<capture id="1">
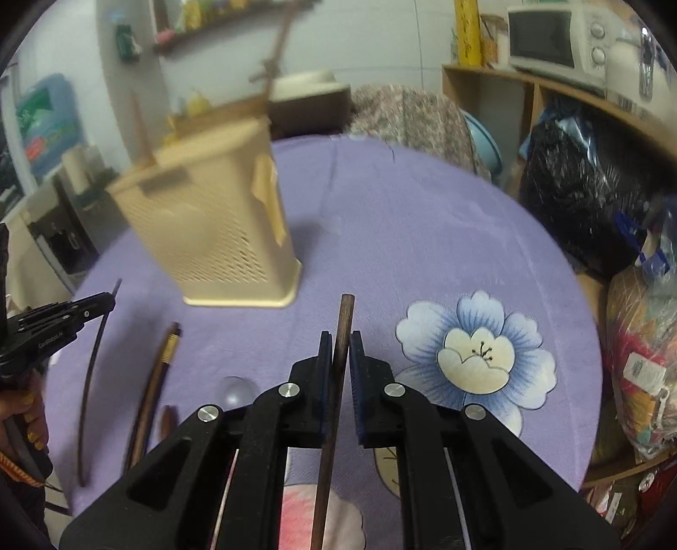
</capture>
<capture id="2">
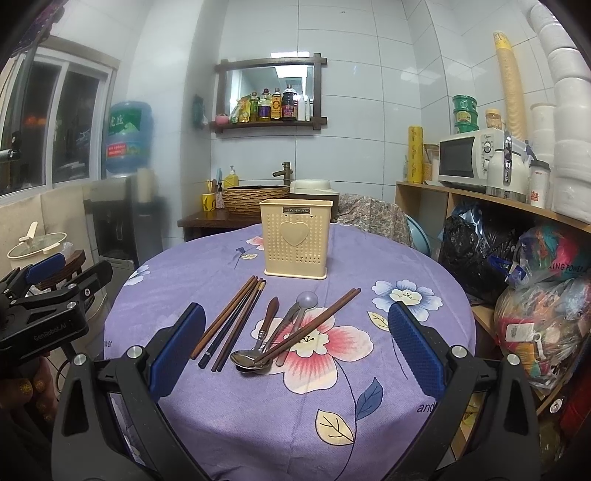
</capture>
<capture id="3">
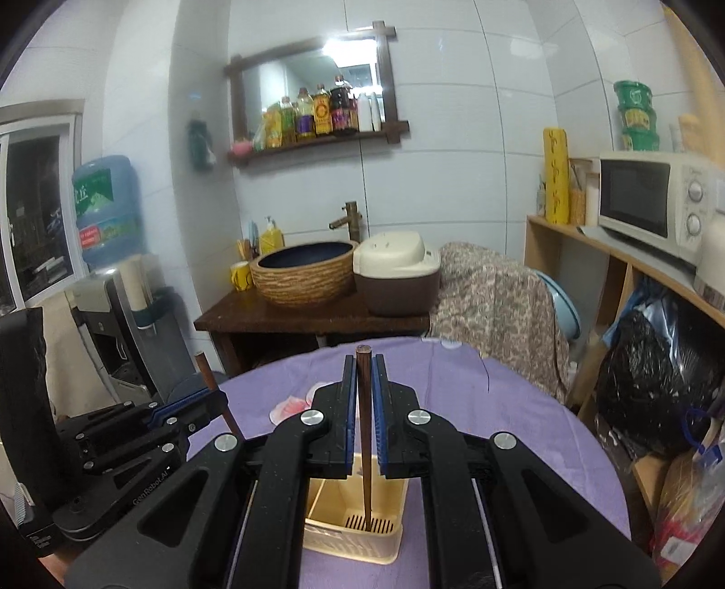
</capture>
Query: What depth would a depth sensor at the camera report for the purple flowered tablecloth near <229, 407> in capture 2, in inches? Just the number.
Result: 7.0
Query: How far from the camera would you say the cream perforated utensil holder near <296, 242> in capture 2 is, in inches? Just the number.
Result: 17.7
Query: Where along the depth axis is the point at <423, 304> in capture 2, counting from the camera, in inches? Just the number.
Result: 14.0
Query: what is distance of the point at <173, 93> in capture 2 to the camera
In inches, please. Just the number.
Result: 37.2
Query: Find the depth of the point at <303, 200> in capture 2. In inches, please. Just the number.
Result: 18.9
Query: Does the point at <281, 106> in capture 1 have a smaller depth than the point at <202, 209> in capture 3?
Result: yes
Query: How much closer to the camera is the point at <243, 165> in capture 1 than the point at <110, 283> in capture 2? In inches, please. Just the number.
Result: 32.1
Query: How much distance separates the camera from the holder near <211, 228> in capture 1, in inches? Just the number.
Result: 7.0
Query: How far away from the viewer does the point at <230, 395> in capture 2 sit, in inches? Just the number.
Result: 7.6
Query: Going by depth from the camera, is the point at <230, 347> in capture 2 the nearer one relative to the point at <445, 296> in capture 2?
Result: yes
